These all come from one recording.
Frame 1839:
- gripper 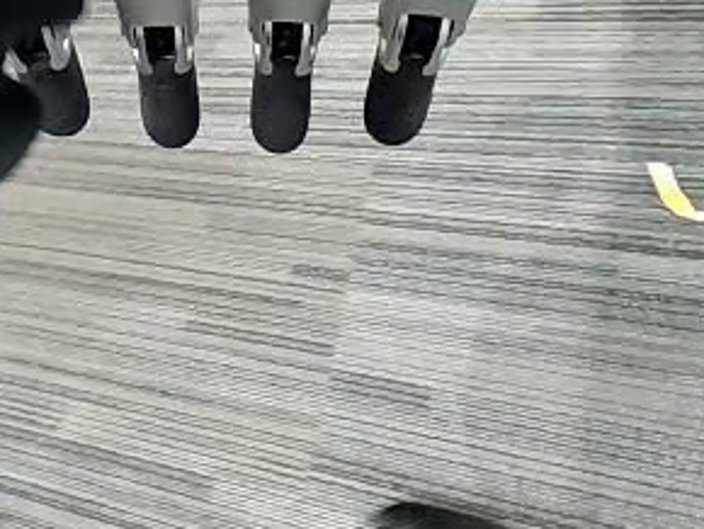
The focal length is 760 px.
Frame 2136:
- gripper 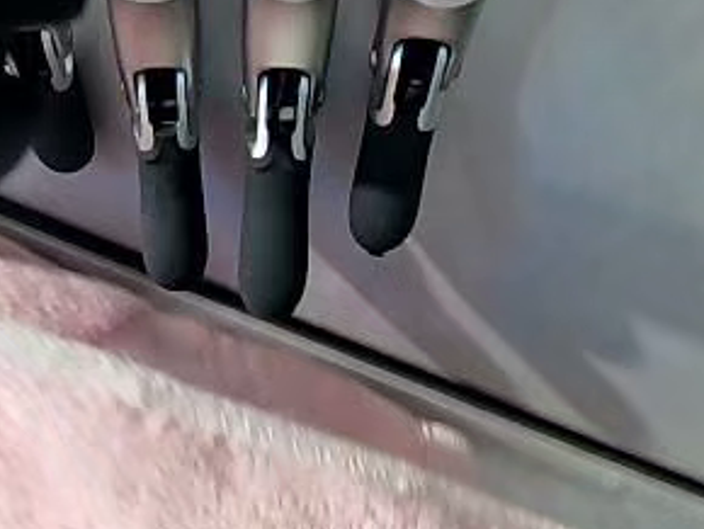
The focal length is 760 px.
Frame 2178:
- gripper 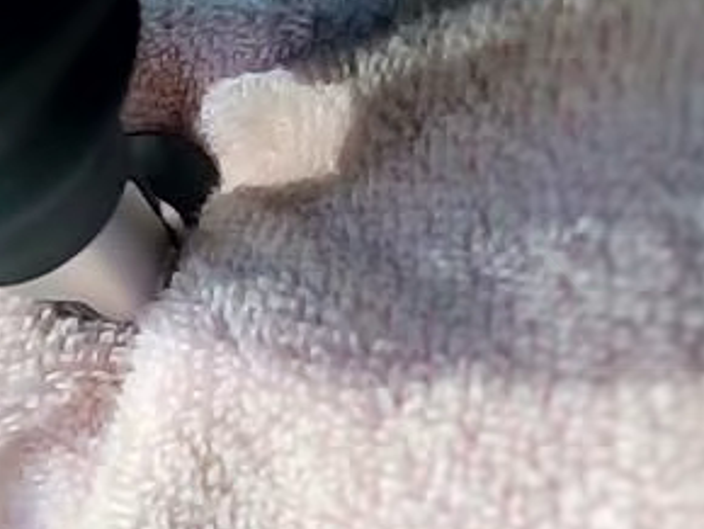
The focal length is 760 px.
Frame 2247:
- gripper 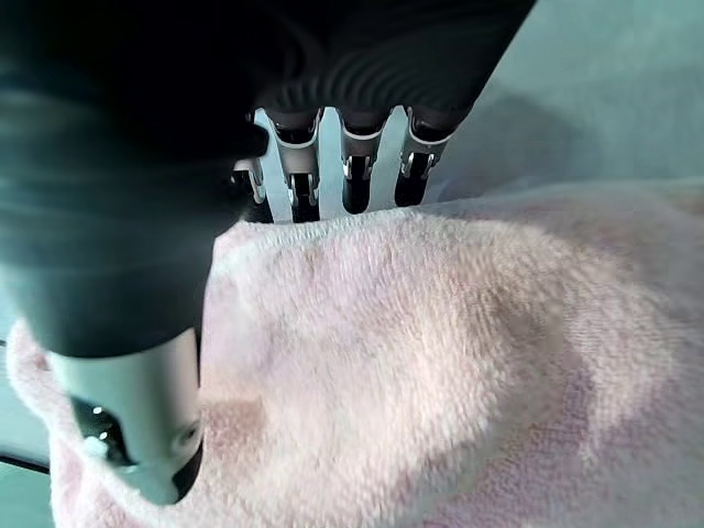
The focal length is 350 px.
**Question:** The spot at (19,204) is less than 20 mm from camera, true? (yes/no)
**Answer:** no

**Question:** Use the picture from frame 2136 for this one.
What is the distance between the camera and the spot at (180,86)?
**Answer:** approximately 141 mm

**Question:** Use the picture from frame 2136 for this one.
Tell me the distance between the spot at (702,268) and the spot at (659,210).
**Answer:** approximately 24 mm

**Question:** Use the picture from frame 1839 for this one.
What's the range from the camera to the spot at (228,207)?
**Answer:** approximately 755 mm

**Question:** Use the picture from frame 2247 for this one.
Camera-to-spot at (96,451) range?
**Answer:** approximately 72 mm

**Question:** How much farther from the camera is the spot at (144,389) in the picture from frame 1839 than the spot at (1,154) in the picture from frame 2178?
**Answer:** 654 mm

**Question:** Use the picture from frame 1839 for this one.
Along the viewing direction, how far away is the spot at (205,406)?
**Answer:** approximately 700 mm

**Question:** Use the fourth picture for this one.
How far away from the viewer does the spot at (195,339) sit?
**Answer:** approximately 78 mm

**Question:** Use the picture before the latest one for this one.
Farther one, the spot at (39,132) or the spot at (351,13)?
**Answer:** the spot at (351,13)

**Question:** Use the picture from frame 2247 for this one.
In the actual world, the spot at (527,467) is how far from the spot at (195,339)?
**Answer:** approximately 102 mm

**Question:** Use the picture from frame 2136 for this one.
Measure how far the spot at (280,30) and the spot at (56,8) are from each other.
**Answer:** approximately 66 mm

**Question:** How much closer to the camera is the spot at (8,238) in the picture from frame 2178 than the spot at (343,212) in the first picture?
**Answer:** 658 mm

